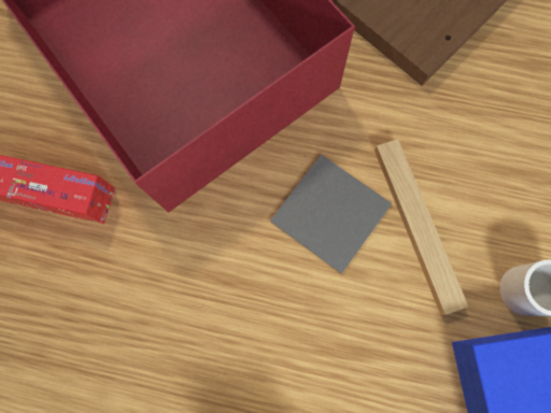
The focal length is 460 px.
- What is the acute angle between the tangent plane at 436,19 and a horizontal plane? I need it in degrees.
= 0
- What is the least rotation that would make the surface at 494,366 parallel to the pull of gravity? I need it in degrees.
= 90
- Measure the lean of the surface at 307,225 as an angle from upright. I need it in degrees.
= 90
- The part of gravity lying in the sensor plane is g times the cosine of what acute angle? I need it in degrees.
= 77
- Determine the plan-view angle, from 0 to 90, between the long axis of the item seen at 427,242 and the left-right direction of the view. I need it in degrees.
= 72
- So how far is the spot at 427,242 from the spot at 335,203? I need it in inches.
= 3.6
